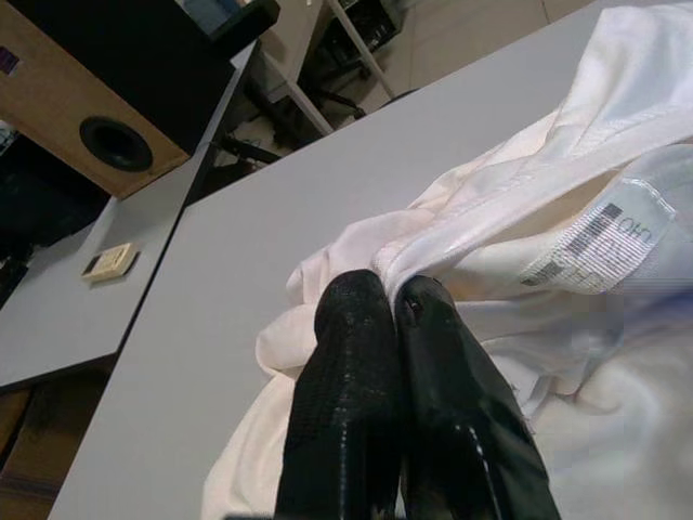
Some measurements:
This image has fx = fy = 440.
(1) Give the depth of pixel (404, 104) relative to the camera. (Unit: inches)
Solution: 17.1 in, roughly.
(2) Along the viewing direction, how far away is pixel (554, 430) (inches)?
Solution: The camera is 6.2 in from pixel (554, 430).
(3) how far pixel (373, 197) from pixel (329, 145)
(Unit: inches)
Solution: roughly 5.0 in
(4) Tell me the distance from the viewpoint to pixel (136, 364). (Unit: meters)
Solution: Around 0.456 m.
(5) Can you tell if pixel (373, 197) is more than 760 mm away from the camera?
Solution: Nope
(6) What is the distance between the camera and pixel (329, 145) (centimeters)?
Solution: I'd say 47.3 cm.
